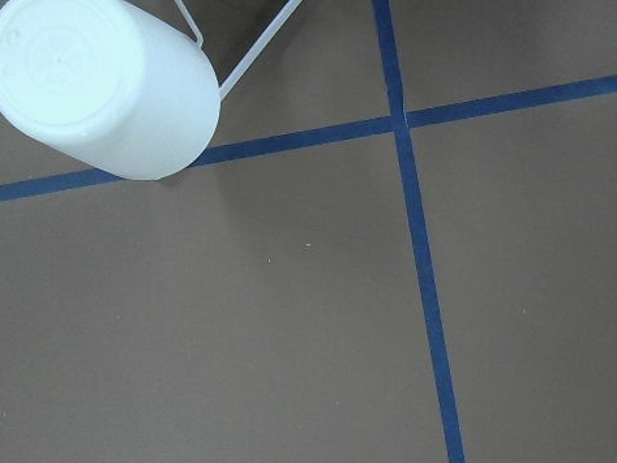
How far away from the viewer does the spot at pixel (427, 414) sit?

Approximately 0.366 m

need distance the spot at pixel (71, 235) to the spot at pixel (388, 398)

Approximately 0.219 m

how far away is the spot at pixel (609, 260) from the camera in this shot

Approximately 0.354 m

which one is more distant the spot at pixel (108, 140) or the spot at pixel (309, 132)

The spot at pixel (309, 132)

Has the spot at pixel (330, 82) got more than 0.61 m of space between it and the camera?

No

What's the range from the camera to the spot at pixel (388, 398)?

Approximately 0.367 m

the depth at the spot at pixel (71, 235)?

Approximately 0.380 m

